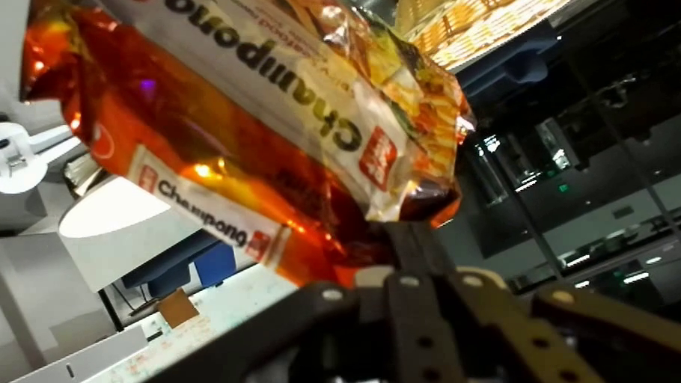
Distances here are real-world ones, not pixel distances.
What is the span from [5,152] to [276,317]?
0.327 metres

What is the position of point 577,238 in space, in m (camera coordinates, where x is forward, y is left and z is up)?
(6.100, -2.565, -0.511)

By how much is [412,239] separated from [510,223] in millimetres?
6504

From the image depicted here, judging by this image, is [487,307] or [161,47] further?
[161,47]

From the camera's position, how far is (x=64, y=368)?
1.563ft

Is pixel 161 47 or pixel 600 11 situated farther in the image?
pixel 600 11

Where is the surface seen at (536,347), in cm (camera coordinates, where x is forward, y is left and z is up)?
(9.8, -3.4, -2.8)

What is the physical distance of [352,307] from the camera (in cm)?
11.8

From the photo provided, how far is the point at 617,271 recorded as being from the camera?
6.006 metres

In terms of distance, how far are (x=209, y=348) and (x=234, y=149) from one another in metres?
0.066

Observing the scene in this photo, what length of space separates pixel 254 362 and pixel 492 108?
663.1 cm

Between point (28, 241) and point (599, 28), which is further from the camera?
point (599, 28)

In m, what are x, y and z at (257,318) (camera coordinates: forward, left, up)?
(0.110, 0.017, -0.026)

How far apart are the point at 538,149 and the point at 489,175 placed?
0.594 meters

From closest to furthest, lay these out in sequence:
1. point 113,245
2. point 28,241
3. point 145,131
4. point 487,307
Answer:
point 487,307
point 145,131
point 28,241
point 113,245

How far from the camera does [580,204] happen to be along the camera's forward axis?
6.075 metres

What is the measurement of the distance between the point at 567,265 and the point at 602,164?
116.0cm

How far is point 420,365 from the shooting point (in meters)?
0.091

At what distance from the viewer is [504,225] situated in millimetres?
6388

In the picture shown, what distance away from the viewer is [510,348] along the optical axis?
98 millimetres

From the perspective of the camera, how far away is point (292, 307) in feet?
0.374

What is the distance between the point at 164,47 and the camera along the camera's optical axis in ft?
0.502

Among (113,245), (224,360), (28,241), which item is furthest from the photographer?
(113,245)
